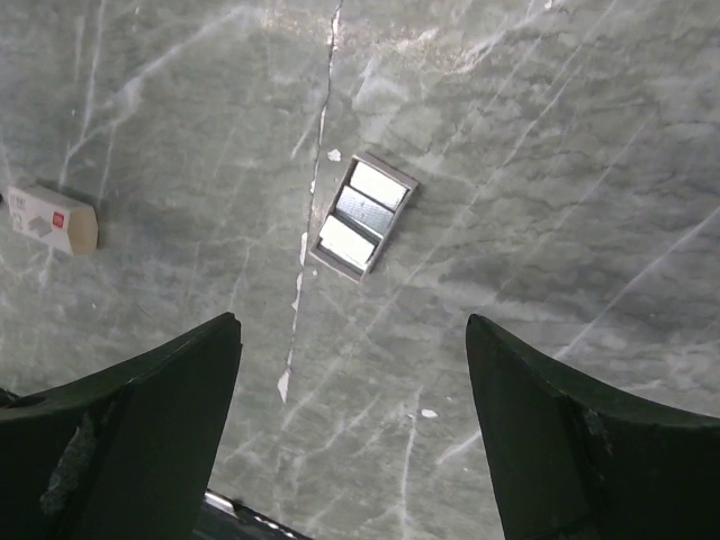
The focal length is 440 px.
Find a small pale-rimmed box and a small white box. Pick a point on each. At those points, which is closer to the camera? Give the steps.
Small pale-rimmed box: pixel (374, 194), depth ~ 19.7 cm
Small white box: pixel (43, 214), depth ~ 26.5 cm
Depths: 19.7 < 26.5
Closer to the camera: small pale-rimmed box
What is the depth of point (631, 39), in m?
0.159
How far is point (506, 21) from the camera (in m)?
0.171
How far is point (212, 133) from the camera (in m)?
0.228
